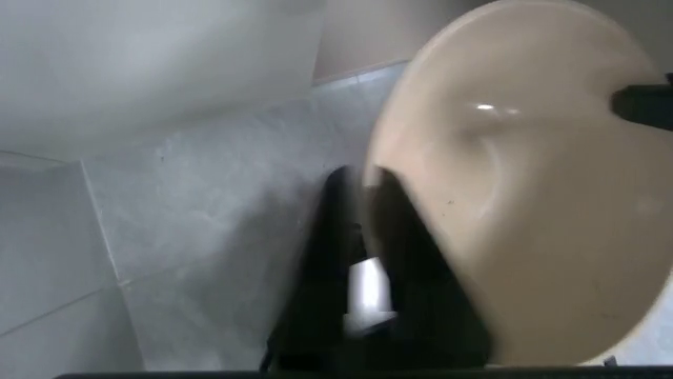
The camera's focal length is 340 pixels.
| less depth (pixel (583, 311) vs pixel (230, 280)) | Pixel (583, 311). |
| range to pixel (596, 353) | 13 centimetres. |
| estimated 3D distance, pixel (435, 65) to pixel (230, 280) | 63 centimetres. |
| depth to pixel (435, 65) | 12 centimetres. |
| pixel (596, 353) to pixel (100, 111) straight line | 48 centimetres. |
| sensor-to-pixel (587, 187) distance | 15 centimetres. |
